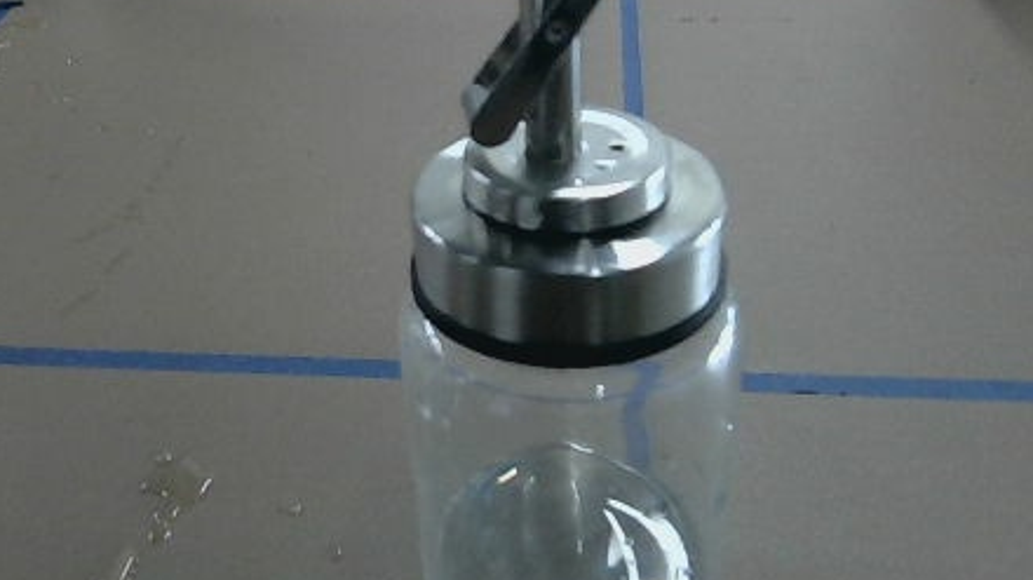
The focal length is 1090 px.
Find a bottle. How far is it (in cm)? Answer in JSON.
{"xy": [571, 313], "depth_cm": 15.7}
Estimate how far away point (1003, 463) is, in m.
0.344
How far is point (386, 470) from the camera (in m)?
0.354
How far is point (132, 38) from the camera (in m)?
0.658
